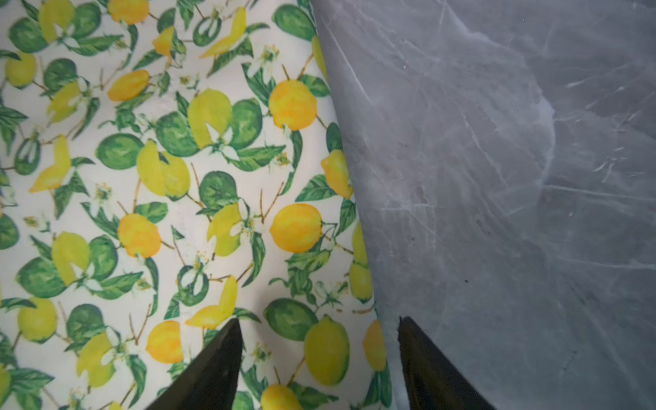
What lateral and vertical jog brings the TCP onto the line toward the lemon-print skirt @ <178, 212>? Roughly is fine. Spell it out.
Left by eight centimetres, up by three centimetres.
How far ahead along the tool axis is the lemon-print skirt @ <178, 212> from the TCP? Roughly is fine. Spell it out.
Four centimetres.
